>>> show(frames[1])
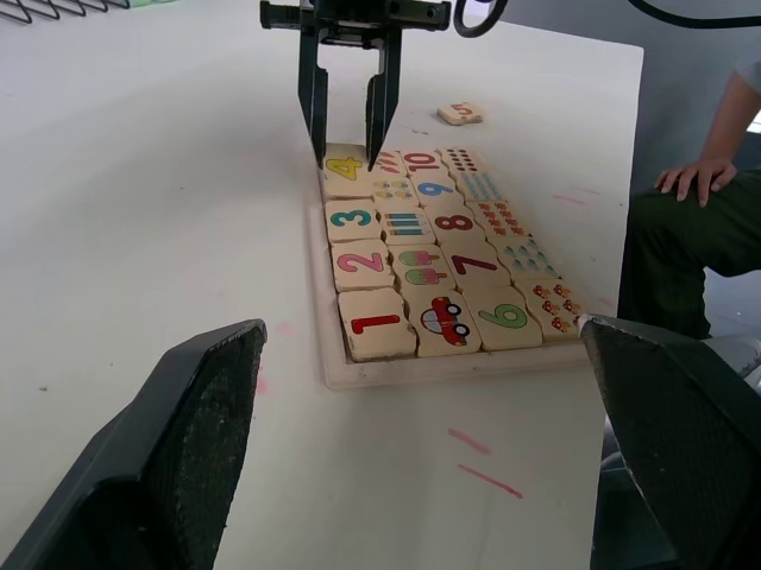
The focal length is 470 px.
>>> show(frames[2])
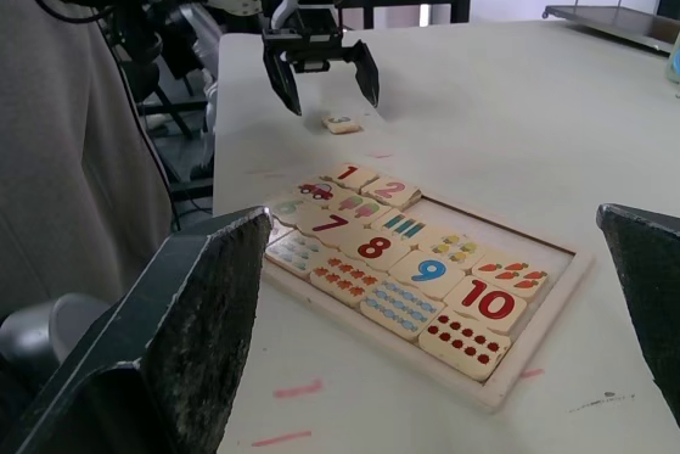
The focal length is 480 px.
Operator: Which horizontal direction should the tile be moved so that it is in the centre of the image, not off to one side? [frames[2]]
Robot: Left
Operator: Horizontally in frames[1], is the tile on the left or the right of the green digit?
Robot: Left
